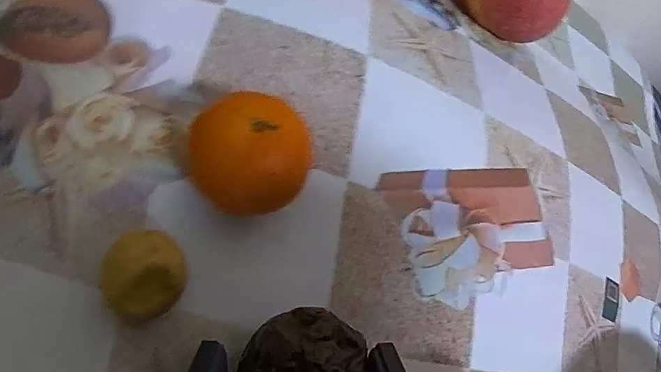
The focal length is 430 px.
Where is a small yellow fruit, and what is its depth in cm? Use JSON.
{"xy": [143, 277], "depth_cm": 10.9}
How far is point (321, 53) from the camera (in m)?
0.17
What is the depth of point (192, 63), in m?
0.15
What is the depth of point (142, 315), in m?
0.11
